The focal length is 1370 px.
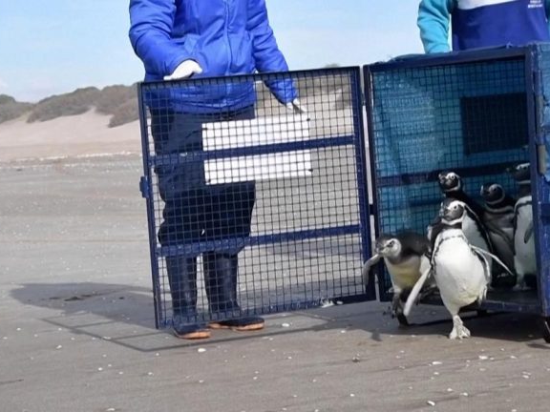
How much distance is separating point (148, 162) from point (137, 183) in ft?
50.6

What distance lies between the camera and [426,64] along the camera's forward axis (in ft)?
25.3

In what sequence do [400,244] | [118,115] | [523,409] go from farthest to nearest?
[118,115] > [400,244] > [523,409]

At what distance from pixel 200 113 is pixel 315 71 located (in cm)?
71

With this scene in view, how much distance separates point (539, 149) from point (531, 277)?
1.02 meters

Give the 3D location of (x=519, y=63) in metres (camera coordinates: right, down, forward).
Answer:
(1.48, -0.87, 8.27)

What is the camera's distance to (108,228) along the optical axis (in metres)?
15.7

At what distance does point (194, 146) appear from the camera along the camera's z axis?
7782mm

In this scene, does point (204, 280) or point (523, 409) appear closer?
point (523, 409)

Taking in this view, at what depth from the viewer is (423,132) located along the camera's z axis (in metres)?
8.25

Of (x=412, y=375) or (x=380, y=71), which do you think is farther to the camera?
(x=380, y=71)

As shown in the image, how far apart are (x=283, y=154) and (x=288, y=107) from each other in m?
0.50

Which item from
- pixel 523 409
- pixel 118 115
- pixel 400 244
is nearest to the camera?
pixel 523 409

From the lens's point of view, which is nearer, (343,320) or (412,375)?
(412,375)

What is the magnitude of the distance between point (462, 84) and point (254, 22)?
4.45 feet

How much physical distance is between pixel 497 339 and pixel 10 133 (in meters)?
49.2

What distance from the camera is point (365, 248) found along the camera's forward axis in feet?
26.4

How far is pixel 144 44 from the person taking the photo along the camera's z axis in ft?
26.0

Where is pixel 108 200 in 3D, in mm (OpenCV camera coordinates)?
(-2392, -75, 19732)

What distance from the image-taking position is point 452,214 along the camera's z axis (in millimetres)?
7417

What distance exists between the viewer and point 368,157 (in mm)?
8434

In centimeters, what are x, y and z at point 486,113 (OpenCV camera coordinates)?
(129, -56, 834)

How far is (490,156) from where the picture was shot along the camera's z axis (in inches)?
333
